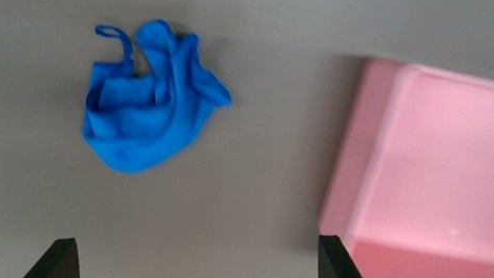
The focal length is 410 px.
For alignment with the pink bin at [454, 178], what lateral step should the arm take?

Right by 277 millimetres.

Along the line the hand is pointing, how far ahead of the fingertips does the pink bin at [454, 178] lie?

291 millimetres.

